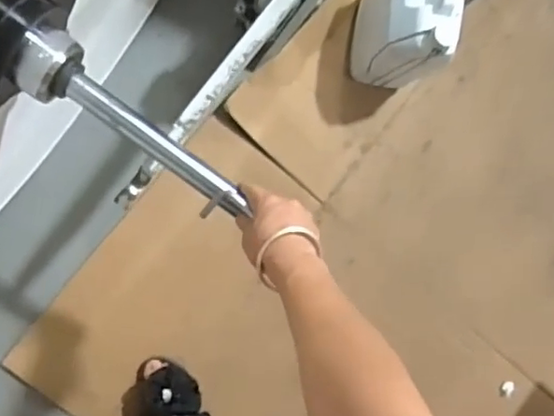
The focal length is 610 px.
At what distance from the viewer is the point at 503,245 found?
4.150 ft

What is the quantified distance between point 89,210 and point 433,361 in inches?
29.22

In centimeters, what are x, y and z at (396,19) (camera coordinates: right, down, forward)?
(19.5, -31.1, 102.6)

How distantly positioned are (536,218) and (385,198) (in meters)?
0.31

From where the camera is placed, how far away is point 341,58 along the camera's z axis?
1.23m

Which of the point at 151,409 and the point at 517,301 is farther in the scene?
the point at 517,301

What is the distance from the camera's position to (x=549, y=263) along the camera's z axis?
50.70 inches

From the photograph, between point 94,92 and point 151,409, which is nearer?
point 94,92

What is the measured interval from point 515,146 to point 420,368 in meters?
0.48

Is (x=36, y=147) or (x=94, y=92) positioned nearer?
(x=94, y=92)

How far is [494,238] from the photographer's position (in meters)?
1.26

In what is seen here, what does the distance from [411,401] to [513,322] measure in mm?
1004

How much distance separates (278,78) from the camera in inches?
46.31

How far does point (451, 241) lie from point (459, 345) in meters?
0.21

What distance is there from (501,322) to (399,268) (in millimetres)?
237

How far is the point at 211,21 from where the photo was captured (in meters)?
1.19

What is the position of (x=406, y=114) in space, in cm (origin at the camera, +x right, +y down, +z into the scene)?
(25.6, -18.6, 124.1)

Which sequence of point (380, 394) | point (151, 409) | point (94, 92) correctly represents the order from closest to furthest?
point (380, 394)
point (94, 92)
point (151, 409)

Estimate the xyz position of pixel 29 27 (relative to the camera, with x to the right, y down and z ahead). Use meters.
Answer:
(-0.246, -0.178, 0.589)

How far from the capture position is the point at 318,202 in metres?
1.19

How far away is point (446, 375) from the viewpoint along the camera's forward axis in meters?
1.26

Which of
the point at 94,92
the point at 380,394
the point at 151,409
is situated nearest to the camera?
the point at 380,394

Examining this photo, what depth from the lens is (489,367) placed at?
4.151ft
